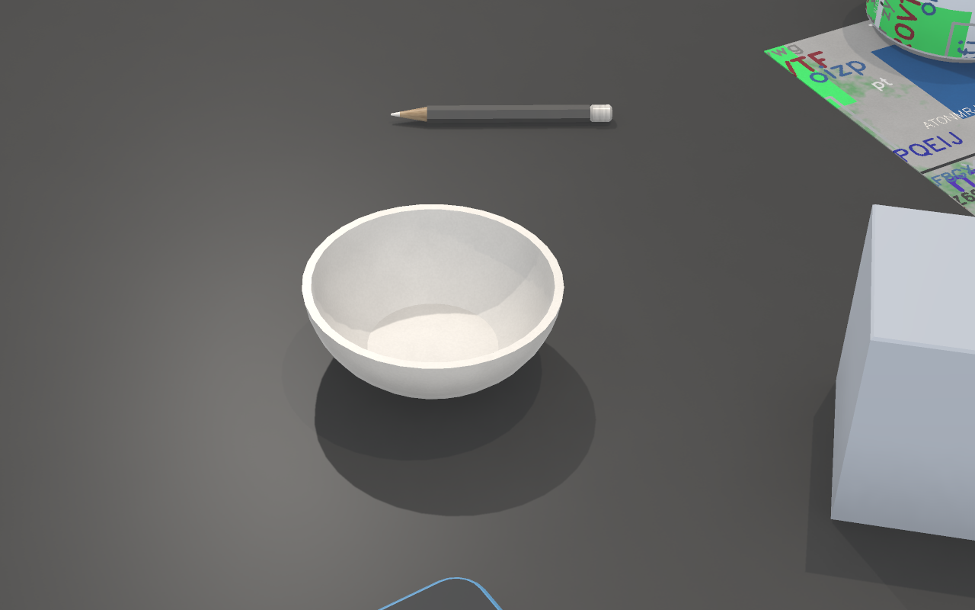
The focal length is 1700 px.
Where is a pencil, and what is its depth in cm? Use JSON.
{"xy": [509, 113], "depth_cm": 69.1}
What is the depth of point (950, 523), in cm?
51.9
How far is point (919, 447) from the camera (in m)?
0.502
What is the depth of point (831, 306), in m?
0.609
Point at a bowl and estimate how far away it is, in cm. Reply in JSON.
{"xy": [433, 298], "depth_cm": 59.9}
